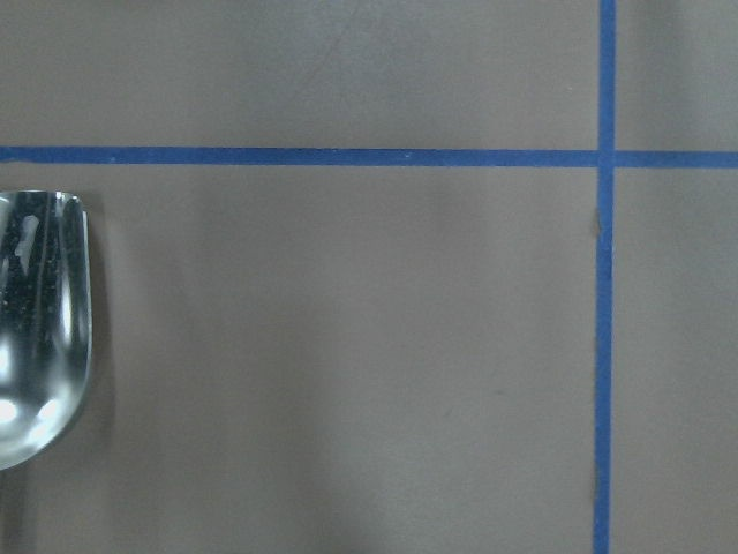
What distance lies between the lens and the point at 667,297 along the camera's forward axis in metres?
0.323

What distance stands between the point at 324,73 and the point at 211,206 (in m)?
0.102

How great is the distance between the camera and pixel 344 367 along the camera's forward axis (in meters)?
0.316

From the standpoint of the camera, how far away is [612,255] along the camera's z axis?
0.321 m

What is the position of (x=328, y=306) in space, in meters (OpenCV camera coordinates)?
(-0.025, 0.018, 0.315)

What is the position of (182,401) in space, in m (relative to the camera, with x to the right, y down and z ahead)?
(-0.110, 0.074, 0.312)

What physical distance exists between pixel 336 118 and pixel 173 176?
0.330ft

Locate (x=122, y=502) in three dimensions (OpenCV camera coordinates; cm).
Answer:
(-14.5, 13.3, 31.1)

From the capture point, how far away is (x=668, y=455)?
12.75 inches

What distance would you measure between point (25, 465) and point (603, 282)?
1.171ft

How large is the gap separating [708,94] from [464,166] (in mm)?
156

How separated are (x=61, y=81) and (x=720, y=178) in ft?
1.295

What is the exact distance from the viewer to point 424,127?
31.6 centimetres

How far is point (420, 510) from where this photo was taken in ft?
1.045

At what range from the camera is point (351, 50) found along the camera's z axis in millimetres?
314

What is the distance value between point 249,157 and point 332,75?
0.225 ft

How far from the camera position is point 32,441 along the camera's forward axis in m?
0.297

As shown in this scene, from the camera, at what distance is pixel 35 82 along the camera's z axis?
1.005ft
